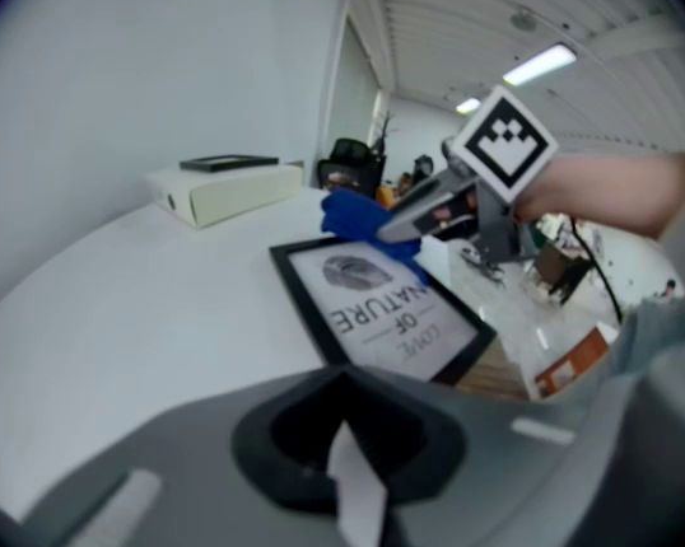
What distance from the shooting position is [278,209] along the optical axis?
1.051 ft

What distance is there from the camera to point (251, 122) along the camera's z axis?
602mm

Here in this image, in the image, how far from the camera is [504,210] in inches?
5.15

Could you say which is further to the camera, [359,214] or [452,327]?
[359,214]

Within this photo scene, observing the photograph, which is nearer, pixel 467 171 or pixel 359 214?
pixel 467 171

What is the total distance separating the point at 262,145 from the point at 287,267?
83.8cm

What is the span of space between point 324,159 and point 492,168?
145.7cm

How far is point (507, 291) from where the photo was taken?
2119 millimetres

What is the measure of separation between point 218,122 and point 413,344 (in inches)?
30.72

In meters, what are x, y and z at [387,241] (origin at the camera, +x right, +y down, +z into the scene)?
(0.051, -0.036, 0.210)

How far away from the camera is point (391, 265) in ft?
0.732

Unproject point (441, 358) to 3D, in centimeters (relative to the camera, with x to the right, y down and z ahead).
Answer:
(7.7, 6.6, 13.3)

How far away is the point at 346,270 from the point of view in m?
0.202

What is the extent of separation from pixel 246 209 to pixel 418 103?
194.95 inches

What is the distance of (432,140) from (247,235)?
15.914ft

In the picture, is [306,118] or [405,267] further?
[306,118]

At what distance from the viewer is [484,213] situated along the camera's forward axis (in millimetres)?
136

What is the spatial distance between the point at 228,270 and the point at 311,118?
1.327 meters

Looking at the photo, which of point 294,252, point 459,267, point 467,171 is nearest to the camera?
point 467,171

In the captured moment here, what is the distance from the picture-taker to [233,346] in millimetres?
122

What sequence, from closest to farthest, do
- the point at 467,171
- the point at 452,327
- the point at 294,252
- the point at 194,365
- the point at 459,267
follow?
the point at 194,365, the point at 467,171, the point at 452,327, the point at 294,252, the point at 459,267

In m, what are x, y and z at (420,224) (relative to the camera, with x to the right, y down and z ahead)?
(0.076, -0.048, 0.176)

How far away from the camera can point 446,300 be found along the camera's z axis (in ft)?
0.614
